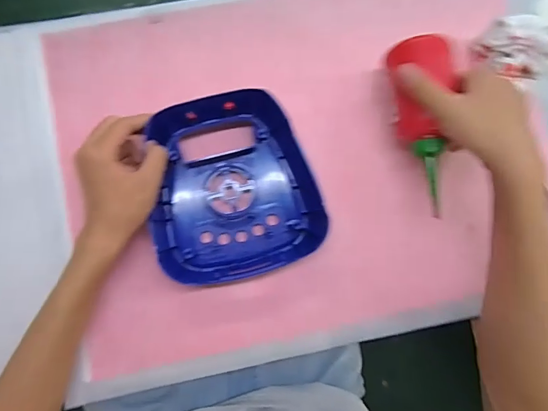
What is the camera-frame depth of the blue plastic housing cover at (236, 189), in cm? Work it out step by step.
Opposite edges: (204, 97), (252, 277)
True size across the line of sight: about 18.8 cm
Size in pixels = sqrt((252 - 204)^2 + (277 - 97)^2) = 186 px
Focal length: about 390 px
Depth = focal length * true size / size in pixels = 390 * 18.8 / 186 = 39.4 cm
